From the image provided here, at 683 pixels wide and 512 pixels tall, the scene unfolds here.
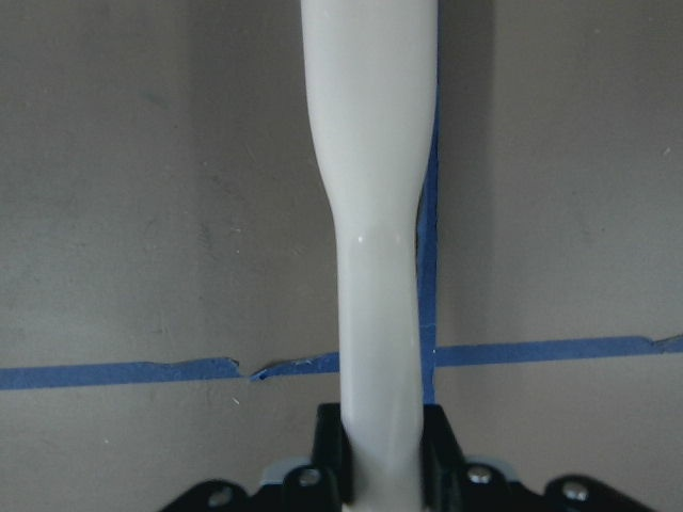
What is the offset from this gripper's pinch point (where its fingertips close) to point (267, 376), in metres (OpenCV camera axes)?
(-0.047, -0.005, 0.062)

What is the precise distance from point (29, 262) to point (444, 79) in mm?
186

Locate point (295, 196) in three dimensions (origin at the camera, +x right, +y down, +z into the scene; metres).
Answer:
(-0.022, -0.023, 0.205)

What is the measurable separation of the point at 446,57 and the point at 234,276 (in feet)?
0.411

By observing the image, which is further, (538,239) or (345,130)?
(538,239)

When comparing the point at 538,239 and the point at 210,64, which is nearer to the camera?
the point at 210,64

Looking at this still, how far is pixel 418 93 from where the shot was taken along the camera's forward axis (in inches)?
5.70

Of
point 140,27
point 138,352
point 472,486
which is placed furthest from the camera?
point 138,352

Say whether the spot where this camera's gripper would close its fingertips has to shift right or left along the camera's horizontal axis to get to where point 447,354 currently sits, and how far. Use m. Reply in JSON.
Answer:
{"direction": "right", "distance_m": 0.035}

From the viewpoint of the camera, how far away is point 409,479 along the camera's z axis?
133 millimetres

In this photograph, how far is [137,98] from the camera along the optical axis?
19.2 cm

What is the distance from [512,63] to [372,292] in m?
0.122

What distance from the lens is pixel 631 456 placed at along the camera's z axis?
0.246 meters

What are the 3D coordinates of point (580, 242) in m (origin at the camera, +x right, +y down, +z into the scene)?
(0.103, -0.004, 0.219)

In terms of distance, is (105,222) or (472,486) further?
(105,222)

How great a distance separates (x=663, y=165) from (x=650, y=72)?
4.0cm

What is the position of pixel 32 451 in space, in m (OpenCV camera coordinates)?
(-0.143, 0.090, 0.221)

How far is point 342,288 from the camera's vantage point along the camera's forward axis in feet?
0.469

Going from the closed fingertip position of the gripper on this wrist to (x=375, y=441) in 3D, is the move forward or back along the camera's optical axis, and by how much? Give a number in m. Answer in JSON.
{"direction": "back", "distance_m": 0.026}

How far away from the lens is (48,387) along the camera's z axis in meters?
0.215

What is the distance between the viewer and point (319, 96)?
0.145 meters

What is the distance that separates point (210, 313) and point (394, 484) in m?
0.114

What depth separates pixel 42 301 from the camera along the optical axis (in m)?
0.207

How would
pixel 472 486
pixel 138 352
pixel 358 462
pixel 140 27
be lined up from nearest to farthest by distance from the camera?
pixel 472 486
pixel 358 462
pixel 140 27
pixel 138 352

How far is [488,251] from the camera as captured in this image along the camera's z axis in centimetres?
21.6

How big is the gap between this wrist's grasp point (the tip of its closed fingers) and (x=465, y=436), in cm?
9.3

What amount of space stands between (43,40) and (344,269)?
14.8 centimetres
